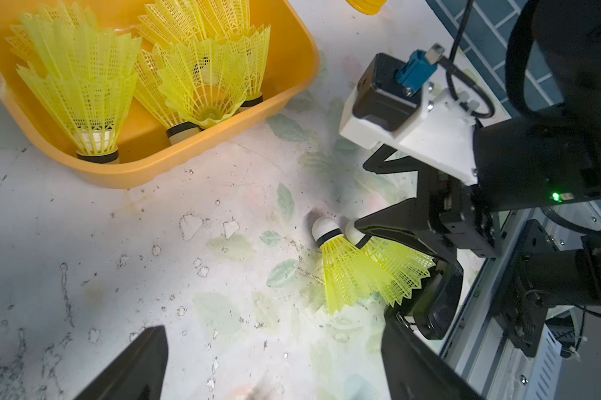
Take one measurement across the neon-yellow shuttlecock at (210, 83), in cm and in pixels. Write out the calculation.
Actual size ~ 7.0 cm
Edges: (159, 90), (243, 79)
Apparent size = sqrt((243 - 159)**2 + (90 - 79)**2) = 85 px
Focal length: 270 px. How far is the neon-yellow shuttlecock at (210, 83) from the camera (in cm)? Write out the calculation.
Distance = focal length * actual size / apparent size = 270 * 7.0 / 85 = 22.2 cm
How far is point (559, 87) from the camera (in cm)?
13.8
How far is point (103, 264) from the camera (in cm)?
19.9
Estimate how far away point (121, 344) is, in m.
0.188
